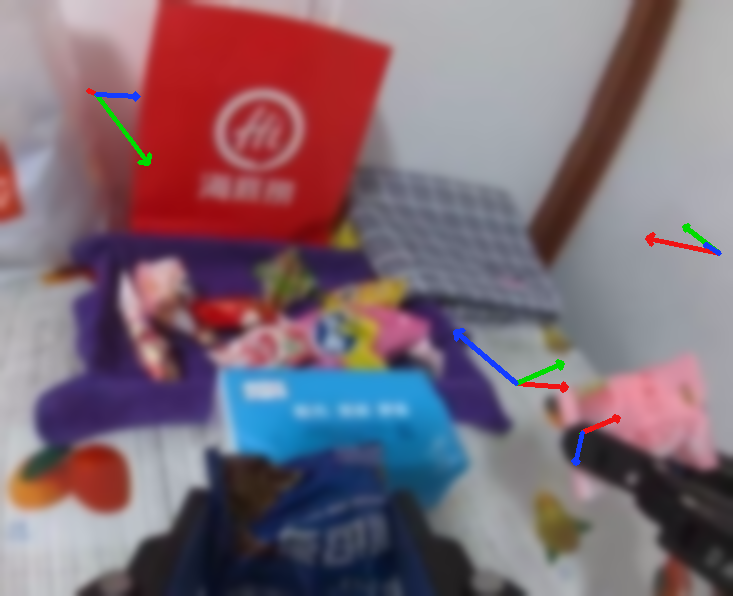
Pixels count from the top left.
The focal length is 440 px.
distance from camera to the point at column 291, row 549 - 8.8 centimeters.
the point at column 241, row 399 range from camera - 24.1 centimeters.
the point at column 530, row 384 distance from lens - 48.8 centimeters.
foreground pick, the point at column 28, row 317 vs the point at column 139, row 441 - The point at column 139, row 441.
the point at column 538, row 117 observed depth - 65.9 centimeters.
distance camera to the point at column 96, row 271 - 36.3 centimeters.
